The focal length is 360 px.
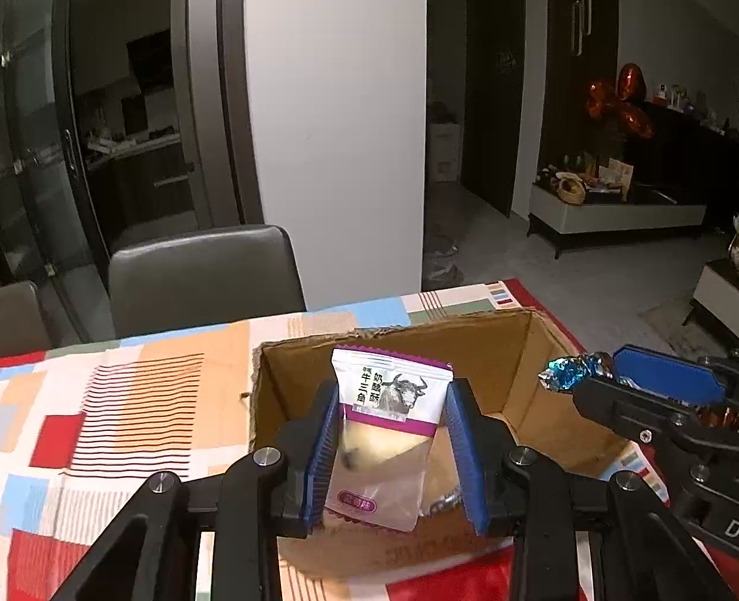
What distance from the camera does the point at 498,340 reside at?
295 millimetres

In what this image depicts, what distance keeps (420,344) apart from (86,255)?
1626 mm

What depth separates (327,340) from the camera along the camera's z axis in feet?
0.890

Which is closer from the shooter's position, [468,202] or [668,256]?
[668,256]

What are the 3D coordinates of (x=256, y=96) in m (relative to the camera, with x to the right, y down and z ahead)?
(-0.372, -0.643, 0.983)

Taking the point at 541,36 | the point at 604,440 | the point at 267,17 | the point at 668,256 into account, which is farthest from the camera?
the point at 668,256

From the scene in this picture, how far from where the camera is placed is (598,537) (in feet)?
0.182

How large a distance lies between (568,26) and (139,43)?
340.7 cm

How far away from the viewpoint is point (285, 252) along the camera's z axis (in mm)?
579

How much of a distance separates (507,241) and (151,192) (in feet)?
9.960

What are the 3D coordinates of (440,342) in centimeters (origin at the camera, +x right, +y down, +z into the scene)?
(5.7, 3.4, 28.5)

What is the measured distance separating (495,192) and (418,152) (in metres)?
1.833

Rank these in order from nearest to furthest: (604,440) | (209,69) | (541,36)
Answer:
1. (604,440)
2. (209,69)
3. (541,36)

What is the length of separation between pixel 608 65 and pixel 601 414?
2743mm

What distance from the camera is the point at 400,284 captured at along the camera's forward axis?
1.517 meters

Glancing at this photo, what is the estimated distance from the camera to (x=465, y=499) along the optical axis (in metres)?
0.080

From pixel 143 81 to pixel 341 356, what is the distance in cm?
380.6

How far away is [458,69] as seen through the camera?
284.2 cm

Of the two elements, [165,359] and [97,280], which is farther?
[97,280]

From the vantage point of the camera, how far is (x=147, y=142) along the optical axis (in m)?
2.526

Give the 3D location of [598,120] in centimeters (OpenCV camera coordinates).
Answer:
(155.4, -124.8, 189.6)

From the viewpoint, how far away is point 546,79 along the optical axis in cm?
177.7

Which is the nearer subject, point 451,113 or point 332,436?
point 332,436
